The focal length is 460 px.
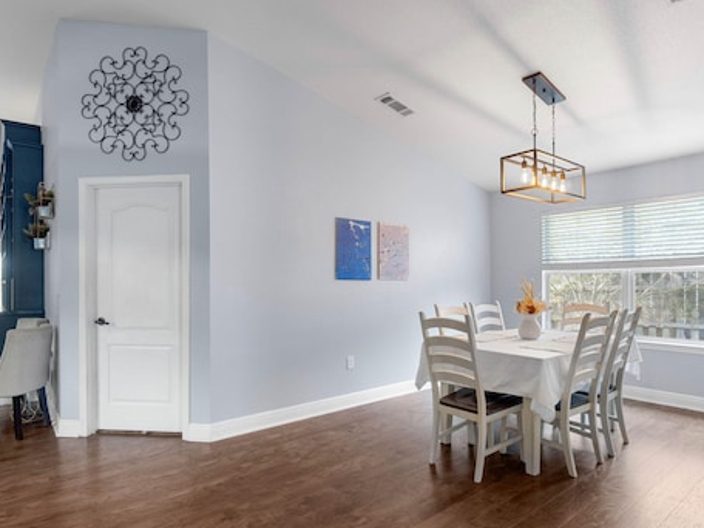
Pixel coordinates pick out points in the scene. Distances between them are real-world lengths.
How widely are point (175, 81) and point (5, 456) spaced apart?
299 centimetres

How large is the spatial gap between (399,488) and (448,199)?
369 cm

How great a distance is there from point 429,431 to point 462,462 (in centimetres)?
64

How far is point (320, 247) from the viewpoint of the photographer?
4260 mm

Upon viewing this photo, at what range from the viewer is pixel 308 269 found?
415 cm

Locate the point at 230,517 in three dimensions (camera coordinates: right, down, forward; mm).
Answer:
(-635, 1331, 2356)

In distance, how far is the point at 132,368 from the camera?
362 centimetres

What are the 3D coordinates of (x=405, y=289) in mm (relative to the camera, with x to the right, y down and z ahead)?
(588, 289, 5079)

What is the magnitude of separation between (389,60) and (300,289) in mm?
2013

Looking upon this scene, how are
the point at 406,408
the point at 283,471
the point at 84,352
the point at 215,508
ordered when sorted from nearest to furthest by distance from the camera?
the point at 215,508
the point at 283,471
the point at 84,352
the point at 406,408

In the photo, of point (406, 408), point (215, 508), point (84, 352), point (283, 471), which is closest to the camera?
point (215, 508)

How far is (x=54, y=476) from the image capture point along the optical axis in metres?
2.83

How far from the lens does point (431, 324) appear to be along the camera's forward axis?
9.70 feet

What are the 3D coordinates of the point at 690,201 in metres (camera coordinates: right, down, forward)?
(3.27, -0.60, 4.48)

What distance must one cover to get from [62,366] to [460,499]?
311cm

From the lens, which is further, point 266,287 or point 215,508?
point 266,287

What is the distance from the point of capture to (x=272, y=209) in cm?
391

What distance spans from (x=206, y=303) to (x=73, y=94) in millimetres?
1977

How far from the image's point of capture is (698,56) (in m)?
3.02

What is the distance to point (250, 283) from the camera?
3.75 m

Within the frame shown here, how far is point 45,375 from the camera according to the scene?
3676mm

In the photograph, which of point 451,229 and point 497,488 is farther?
point 451,229

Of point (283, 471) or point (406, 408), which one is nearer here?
point (283, 471)
